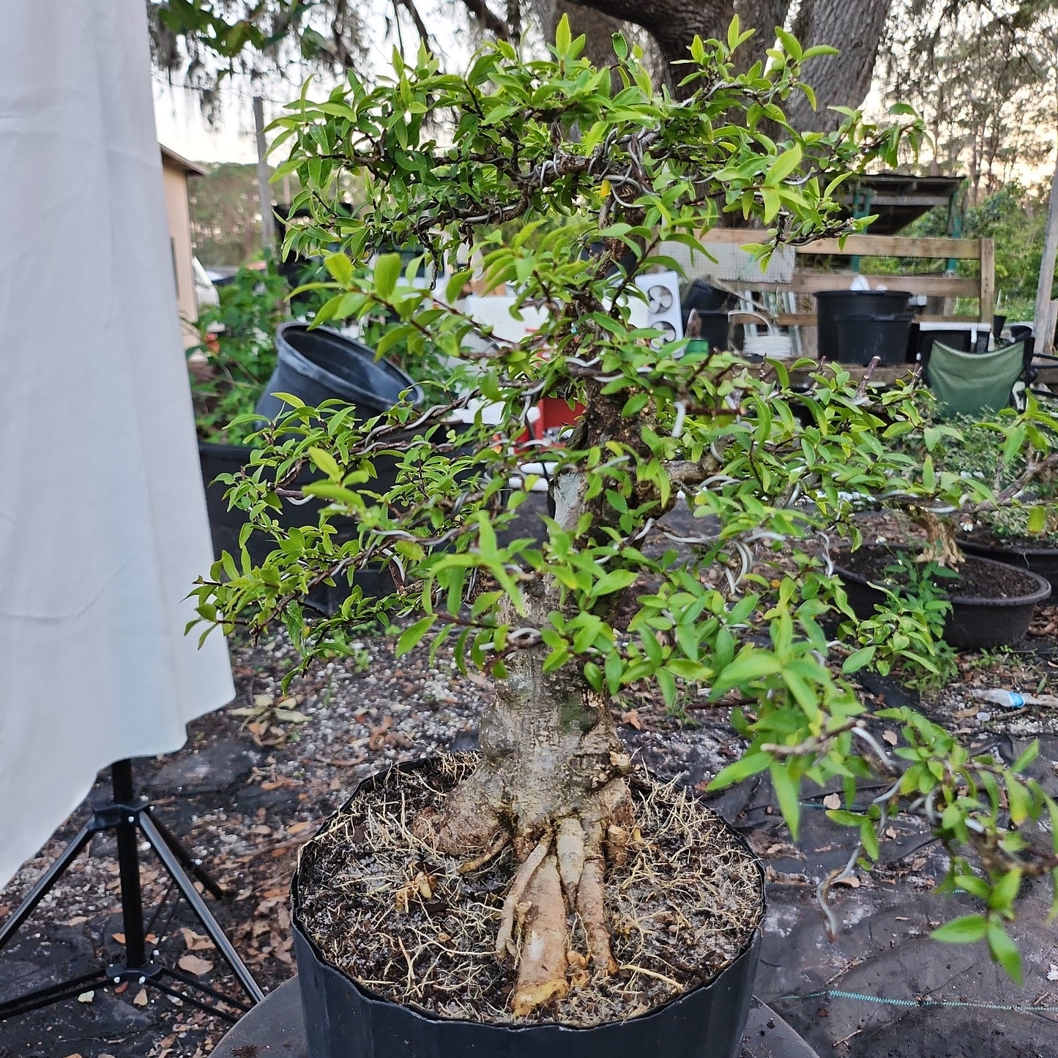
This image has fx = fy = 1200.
Depth order question: does the black plastic pot near (963, 613) come after the point at (423, 876) going away from the camera? (Y/N)
Answer: Y
Now find how far the black plastic pot near (963, 613) is from the point at (70, 685). A rough figure will do. Tell me briefly.
Answer: roughly 6 ft
Is the point at (391, 862) less than 2 ft out from the lens? (Y/N)
Answer: N
How far is the point at (64, 204) located from the point at (391, 862)? A rough figure will do. Tell me briefly.
Answer: Straight line: 3 ft.
